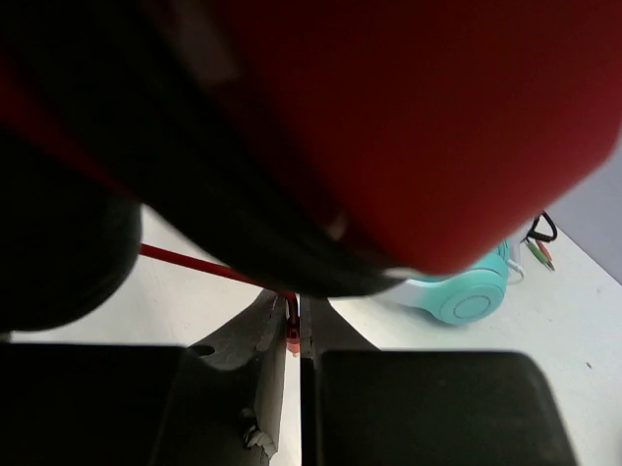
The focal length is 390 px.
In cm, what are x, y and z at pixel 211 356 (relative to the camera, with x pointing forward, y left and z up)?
(6.9, 1.8, -2.2)

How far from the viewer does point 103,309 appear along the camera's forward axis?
10.40 inches

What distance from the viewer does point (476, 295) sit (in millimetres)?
326

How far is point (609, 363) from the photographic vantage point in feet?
1.365

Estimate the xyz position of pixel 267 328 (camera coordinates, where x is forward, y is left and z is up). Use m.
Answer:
(0.095, 0.011, -0.024)

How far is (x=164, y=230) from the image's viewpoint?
1.095 feet

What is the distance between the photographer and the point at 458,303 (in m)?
0.331

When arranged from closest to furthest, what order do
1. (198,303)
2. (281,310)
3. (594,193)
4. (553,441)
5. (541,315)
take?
(553,441), (281,310), (198,303), (541,315), (594,193)

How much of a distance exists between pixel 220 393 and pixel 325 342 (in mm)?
34

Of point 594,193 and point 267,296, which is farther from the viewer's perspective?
point 594,193

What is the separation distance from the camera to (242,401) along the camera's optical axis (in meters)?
0.061

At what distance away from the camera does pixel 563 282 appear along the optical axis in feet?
1.647

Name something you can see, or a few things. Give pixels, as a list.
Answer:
- ear cup [410,115]

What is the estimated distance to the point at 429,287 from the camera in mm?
327

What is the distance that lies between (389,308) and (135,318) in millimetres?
217

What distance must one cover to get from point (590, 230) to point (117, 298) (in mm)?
644

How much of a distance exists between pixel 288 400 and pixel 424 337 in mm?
146
